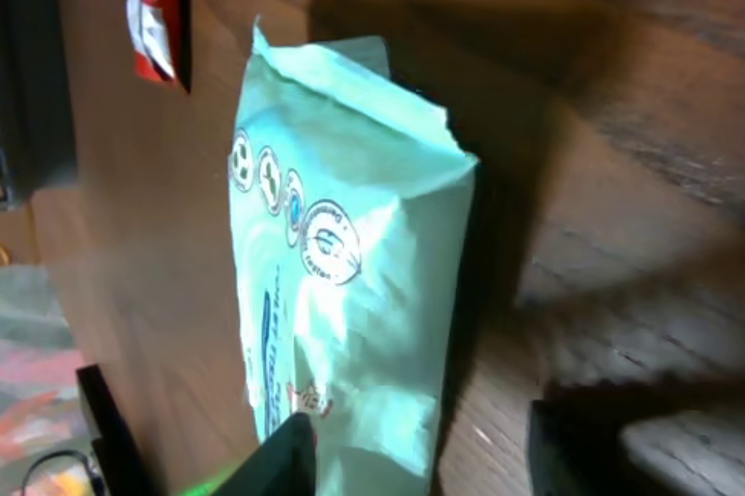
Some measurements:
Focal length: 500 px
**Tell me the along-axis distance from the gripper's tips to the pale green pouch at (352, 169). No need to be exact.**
0.01m

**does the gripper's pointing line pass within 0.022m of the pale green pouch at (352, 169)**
no

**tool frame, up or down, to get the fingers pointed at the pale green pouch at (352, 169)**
up

